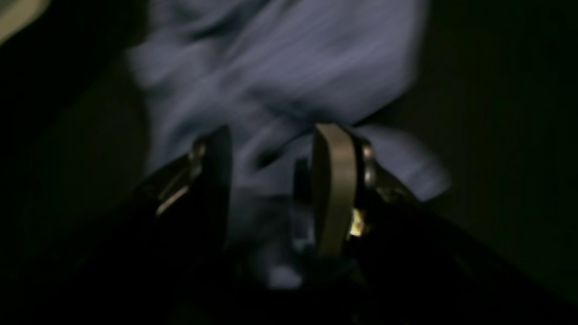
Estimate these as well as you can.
The surface at <500, 104> has a depth from the camera of 0.19 m.
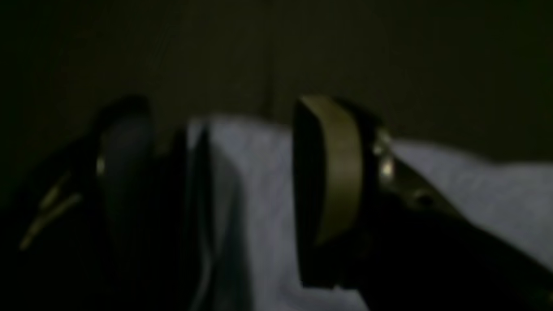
The surface at <349, 200> has a depth from the camera of 0.09 m.
